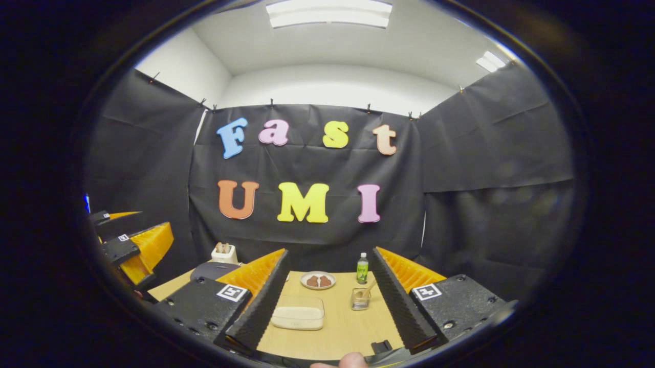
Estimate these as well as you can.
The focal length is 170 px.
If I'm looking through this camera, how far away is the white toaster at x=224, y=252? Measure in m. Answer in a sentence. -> Looking through the camera, the white toaster at x=224, y=252 is about 0.733m away.
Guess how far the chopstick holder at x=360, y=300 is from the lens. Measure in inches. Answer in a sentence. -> The depth of the chopstick holder at x=360, y=300 is 20.3in.
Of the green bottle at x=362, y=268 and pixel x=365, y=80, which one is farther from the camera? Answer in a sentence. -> As for pixel x=365, y=80 and the green bottle at x=362, y=268, the farther away is pixel x=365, y=80.
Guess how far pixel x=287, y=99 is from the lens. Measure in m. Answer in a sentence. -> In camera coordinates, pixel x=287, y=99 has a depth of 1.250m.
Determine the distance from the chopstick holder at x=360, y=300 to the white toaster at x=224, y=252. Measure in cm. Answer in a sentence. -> The vector from the chopstick holder at x=360, y=300 to the white toaster at x=224, y=252 has a length of 76.6cm.
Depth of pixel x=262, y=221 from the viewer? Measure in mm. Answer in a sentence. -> Pixel x=262, y=221 lies at roughly 1068mm from the camera.
